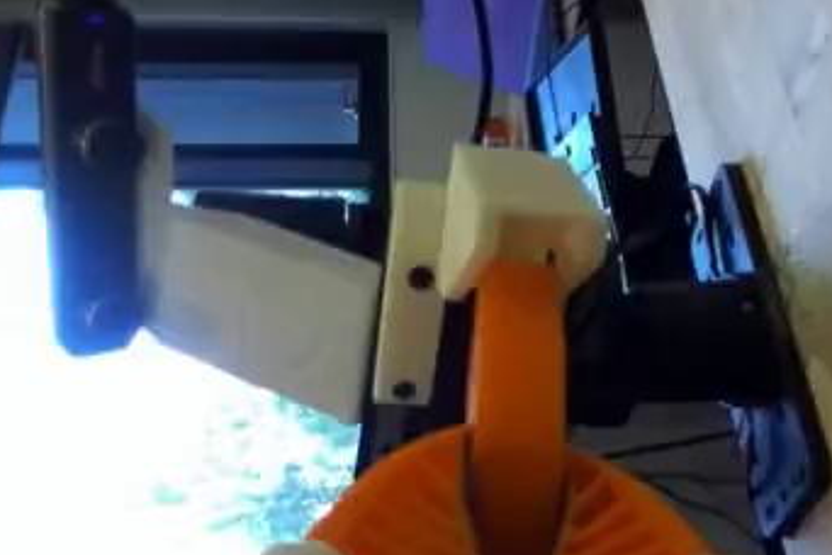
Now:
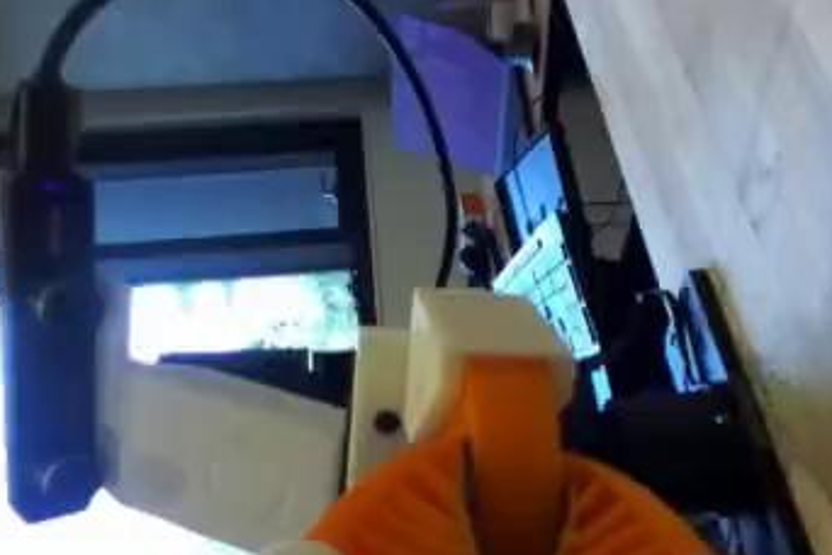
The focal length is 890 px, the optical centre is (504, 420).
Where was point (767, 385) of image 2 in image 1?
[793, 275]
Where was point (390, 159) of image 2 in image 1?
[415, 78]
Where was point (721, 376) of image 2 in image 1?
[747, 267]
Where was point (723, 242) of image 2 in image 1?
[761, 131]
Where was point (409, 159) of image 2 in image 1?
[435, 79]
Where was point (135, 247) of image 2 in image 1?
hidden
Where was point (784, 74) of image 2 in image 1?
out of view
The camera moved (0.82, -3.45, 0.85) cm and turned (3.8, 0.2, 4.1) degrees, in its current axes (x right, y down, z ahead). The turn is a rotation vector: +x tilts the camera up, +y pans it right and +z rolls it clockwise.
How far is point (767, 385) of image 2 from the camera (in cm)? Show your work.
In image 1: (793, 275)
Lens distortion: small
With the camera's turn undone = (793, 275) rotated by (-3.8, -0.2, -4.1) degrees = (778, 315)
Disparity in y = 315 - 385 = -70 px
Pixels from centre = 315 - 420 = -105 px
Depth = (focal length * move down - pixels from centre * move ahead) / disparity = (890 * (-3.45) - (-105) * 0.85) / (-70) = (-3070.5 - (-89.25)) / (-70) = -2981.25 / (-70) = 42.6 cm
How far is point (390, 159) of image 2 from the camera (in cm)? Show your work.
In image 1: (415, 78)
Lens distortion: small
With the camera's turn undone = (415, 78) rotated by (-3.8, -0.2, -4.1) degrees = (392, 151)
Disparity in y = 151 - 159 = -8 px, too small to triangulate
Depth by eye: about 317.3 cm
